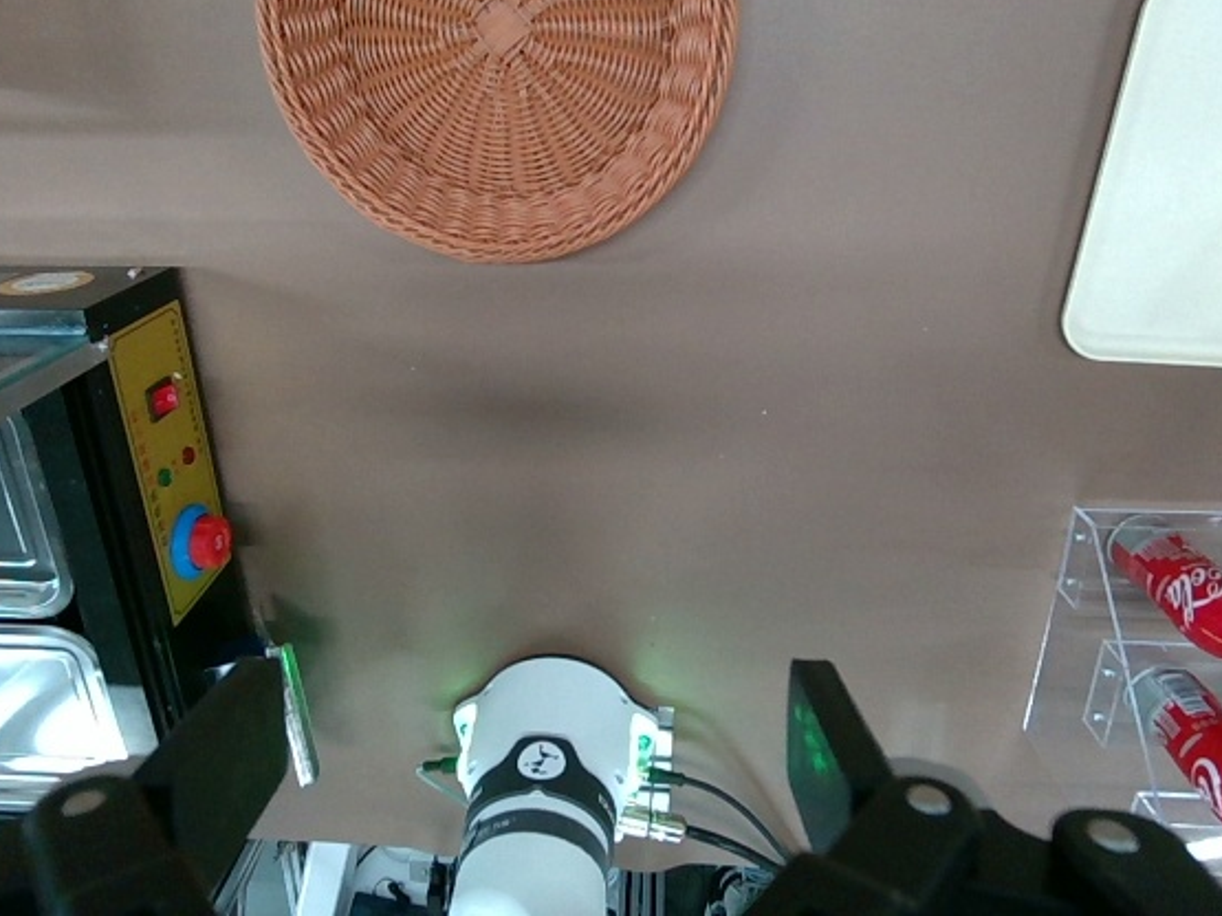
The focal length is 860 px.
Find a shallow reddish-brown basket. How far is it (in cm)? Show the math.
Pixel: (496, 36)
Opposite edges: (265, 60), (732, 60)
Apparent size = 732 − 265 = 467 px
Physical size ≈ 28.9 cm
Distance from the camera = focal length × physical size / apparent size = 860 × 28.9 / 467 = 53.2 cm
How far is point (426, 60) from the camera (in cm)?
56.5
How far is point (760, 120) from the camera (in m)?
0.579
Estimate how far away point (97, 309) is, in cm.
54.6
